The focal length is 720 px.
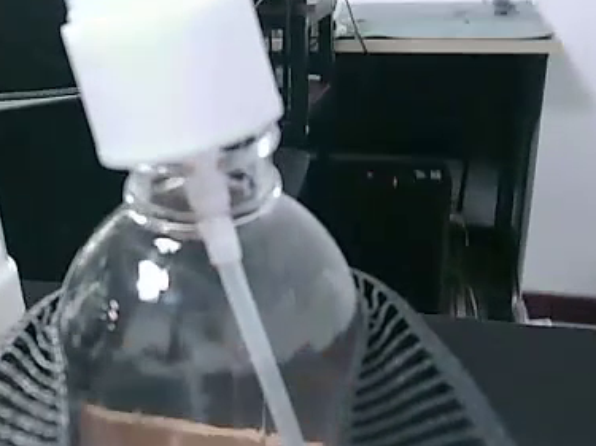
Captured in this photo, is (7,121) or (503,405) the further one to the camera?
(7,121)

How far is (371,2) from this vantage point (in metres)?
1.80

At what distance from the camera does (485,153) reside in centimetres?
173.8

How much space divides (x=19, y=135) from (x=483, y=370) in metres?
0.36

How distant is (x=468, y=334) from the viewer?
0.38 metres

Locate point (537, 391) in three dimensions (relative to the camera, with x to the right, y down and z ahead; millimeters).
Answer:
(106, 74, 338)

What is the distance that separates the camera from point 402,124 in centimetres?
173.9

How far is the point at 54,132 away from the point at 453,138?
4.391 feet

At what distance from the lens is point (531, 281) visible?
73.70 inches

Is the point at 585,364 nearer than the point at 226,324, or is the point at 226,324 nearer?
the point at 226,324

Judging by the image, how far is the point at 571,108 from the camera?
167.1 cm

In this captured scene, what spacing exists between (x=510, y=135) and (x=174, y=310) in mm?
1692

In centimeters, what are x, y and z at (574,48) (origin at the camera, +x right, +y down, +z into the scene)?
(61.0, -38.8, 162.2)

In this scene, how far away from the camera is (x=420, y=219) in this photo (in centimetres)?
162.7

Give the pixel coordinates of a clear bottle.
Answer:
(204,410)

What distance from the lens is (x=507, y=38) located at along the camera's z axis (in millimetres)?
1493

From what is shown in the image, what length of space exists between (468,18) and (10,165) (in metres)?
1.35

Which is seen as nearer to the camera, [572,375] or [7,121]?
[572,375]
